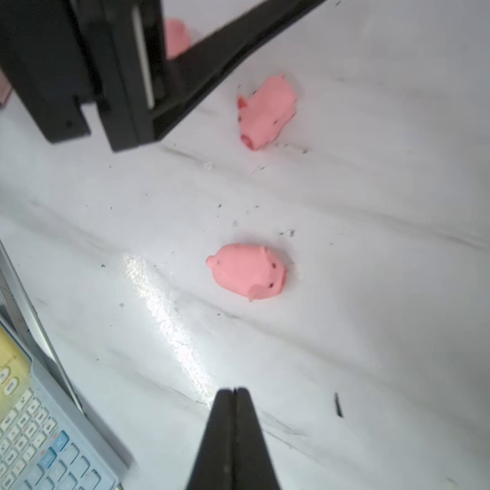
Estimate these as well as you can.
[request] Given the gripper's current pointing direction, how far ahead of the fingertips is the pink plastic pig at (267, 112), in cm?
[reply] 14.1 centimetres
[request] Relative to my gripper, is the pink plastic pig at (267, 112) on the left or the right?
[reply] right
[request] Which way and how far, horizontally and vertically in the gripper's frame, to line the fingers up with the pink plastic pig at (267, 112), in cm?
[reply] 2.6 centimetres right; 6.2 centimetres up
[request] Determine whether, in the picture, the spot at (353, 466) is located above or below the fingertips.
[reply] below
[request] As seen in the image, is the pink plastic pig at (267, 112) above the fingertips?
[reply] yes
